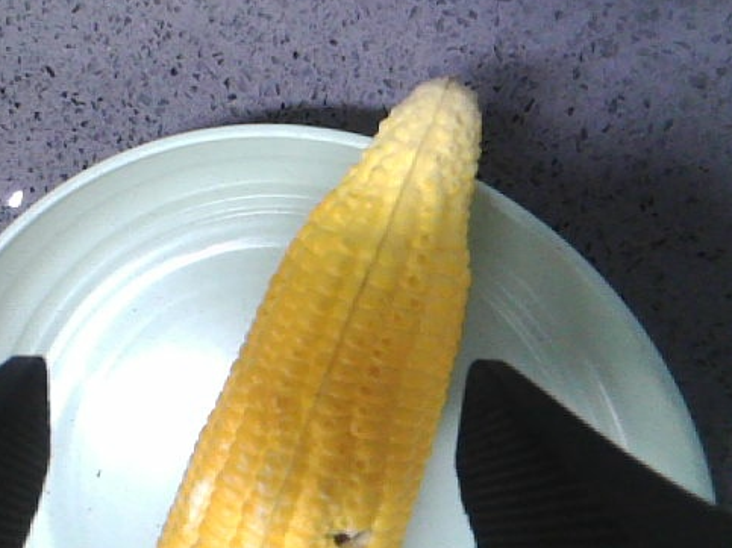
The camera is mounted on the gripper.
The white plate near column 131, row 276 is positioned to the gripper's left.
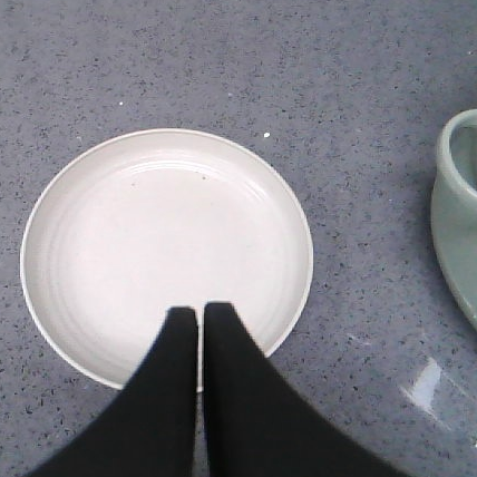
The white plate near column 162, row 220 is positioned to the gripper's left.
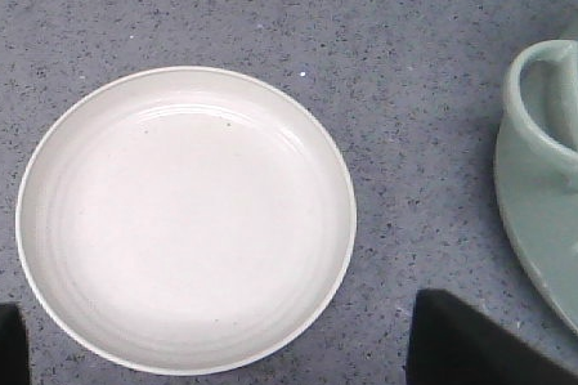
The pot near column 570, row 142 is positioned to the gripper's right.
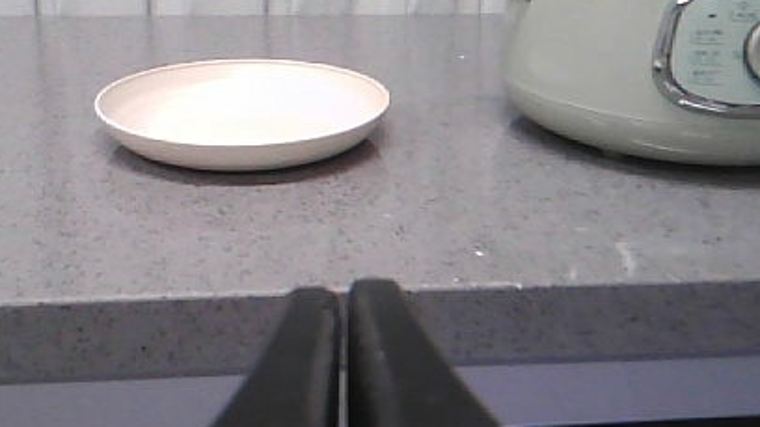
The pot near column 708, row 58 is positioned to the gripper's right.
